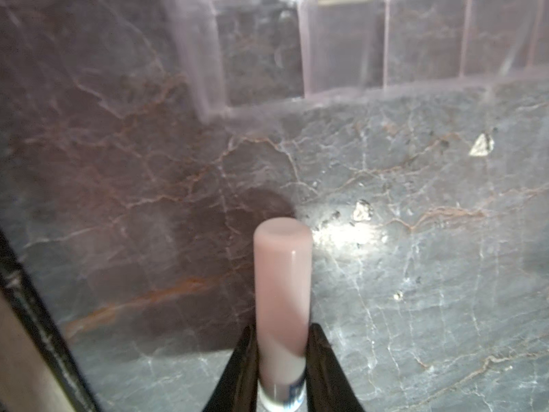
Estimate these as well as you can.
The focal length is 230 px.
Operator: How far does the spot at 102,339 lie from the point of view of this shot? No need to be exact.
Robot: It's roughly 4 in from the lens.
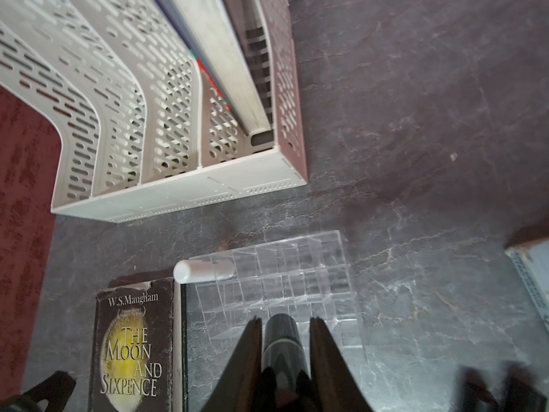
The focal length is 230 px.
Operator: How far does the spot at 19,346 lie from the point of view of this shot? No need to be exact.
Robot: It's roughly 18 in from the lens.
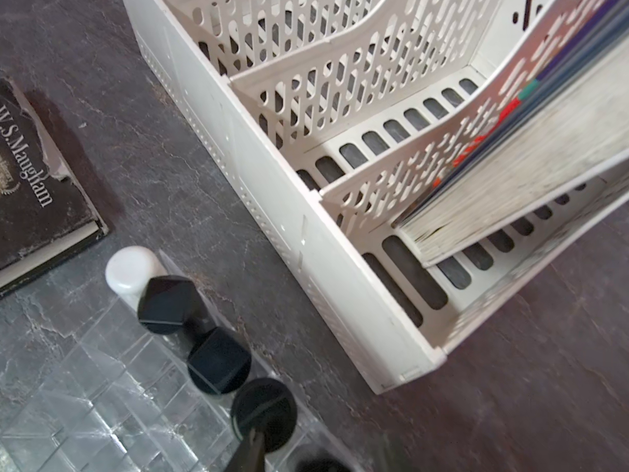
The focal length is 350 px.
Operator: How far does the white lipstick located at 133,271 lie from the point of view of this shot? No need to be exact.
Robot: It's roughly 5 in from the lens.
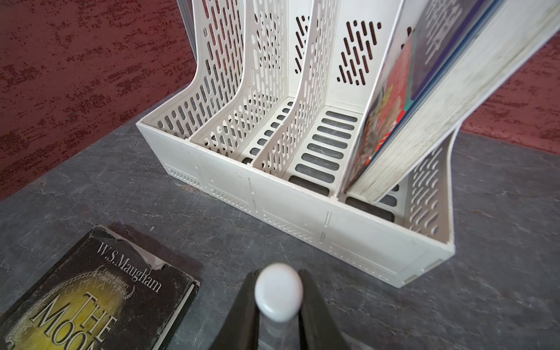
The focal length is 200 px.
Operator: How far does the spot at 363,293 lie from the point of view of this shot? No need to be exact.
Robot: It's roughly 8 in from the lens.
